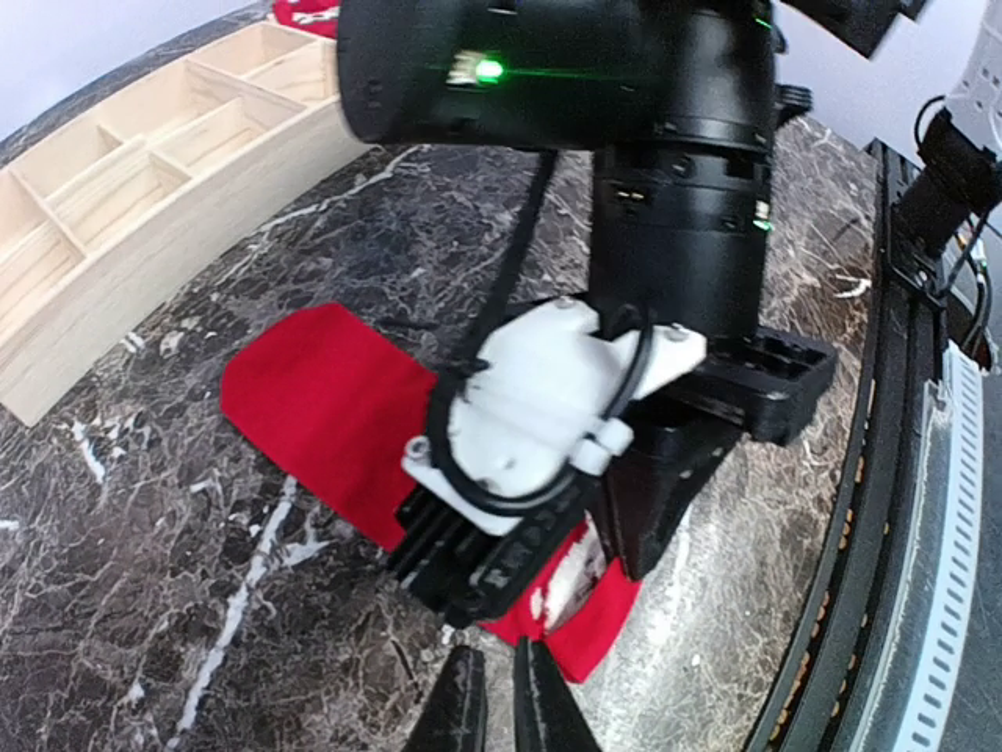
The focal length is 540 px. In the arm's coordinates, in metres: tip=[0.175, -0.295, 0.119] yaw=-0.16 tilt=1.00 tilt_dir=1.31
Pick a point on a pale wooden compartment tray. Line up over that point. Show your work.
Pale wooden compartment tray: pixel (133, 196)
Spot straight below the gripper: (453, 676)
Error right in the picture ≈ -0.208 m
Error up in the picture ≈ 0.240 m
Picture right, in the arm's axes = (cos(yaw), sin(yaw)) = (cos(-0.16), sin(-0.16)) = (0.987, -0.159)
Picture up, in the arm's axes = (-sin(yaw), cos(yaw)) = (0.159, 0.987)
Move = error right · picture right + error up · picture up = -0.208 · (0.987, -0.159) + 0.240 · (0.159, 0.987) = (-0.167, 0.270) m
Target = tip + move = (0.175, -0.295) + (-0.167, 0.270) = (0.008, -0.025) m
Distance to move = √((-0.167)² + 0.270²) = 0.317 m
Lined up before the move (within 0.02 m)? 0.317 ≥ 0.02, so no
